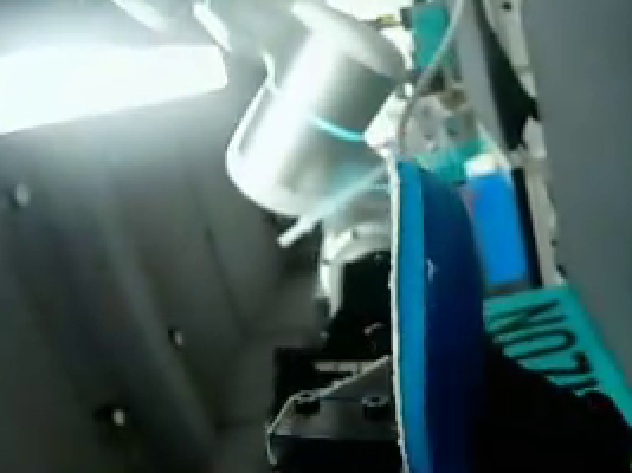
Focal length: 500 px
(1) How far away from the viewer does the point at x=107, y=443 sit? I need it in metres. Format: JSON
Solution: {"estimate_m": 2.74}
(2) How far are the point at x=529, y=218 and the point at x=41, y=209 from each other? I need it in metres. Format: JSON
Solution: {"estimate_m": 2.52}
(3) Is the point at x=529, y=218 farther from the camera than the point at x=41, y=209? Format: JSON
Solution: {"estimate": false}
